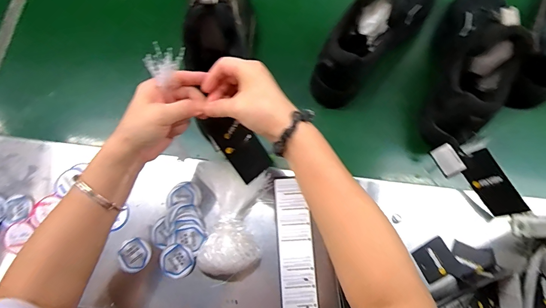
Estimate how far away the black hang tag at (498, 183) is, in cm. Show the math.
Edges: (474, 152), (517, 213)
Physical size ≈ 10.9 cm
Size in the image = √((517 − 474)² + (213 − 152)²) = 75 px
Focal length ≈ 330 px
Distance = focal length × physical size / size in the image = 330 × 10.9 / 75 = 48.0 cm
